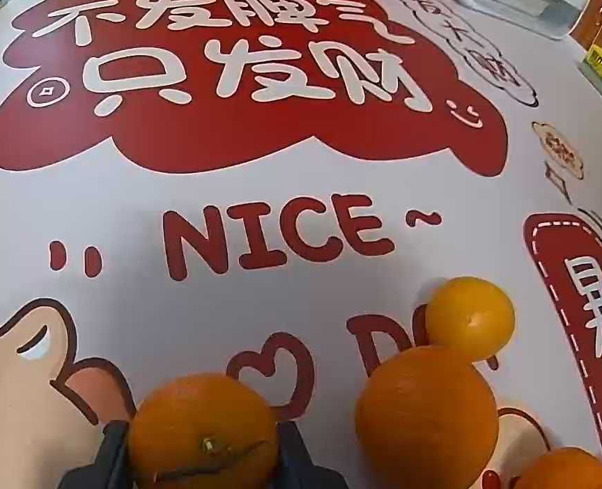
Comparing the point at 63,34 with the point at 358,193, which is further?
the point at 63,34

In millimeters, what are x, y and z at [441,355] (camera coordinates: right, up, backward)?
(42, -30, -119)

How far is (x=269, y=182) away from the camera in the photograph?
0.603 ft

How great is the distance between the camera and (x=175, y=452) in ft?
0.277

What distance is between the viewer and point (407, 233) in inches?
7.30

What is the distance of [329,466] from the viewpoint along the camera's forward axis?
121mm

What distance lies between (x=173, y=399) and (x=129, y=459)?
19 millimetres

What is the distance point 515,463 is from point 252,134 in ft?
0.597

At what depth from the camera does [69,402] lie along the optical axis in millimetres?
112

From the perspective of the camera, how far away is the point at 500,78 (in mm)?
326

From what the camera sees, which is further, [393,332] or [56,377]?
[393,332]

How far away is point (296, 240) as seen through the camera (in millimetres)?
169

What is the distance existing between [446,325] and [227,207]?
0.095 metres

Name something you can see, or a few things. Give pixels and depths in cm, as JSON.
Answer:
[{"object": "orange mandarin", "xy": [202, 443], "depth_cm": 8.6}]

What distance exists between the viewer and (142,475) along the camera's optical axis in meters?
0.085

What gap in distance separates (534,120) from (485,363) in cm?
23.4

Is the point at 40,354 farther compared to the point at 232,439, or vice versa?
the point at 40,354

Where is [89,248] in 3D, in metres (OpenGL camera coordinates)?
(-0.078, 0.000, -0.146)
